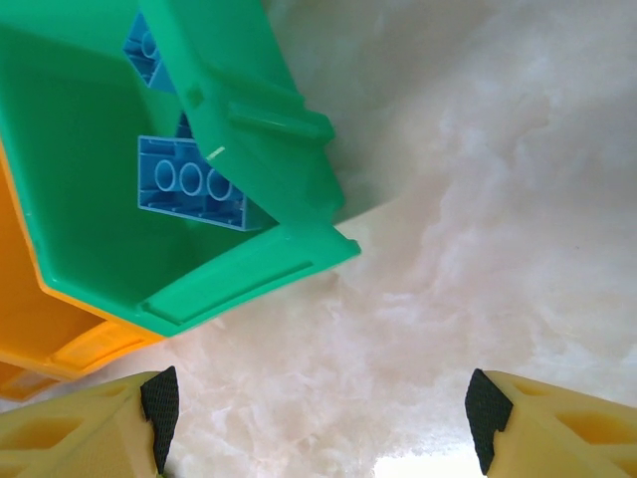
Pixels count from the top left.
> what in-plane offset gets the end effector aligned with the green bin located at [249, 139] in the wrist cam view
left 0.8 inches, then up 1.9 inches
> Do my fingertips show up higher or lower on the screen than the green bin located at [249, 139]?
lower
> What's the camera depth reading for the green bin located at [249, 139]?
around 4.6 inches
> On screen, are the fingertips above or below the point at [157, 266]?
below
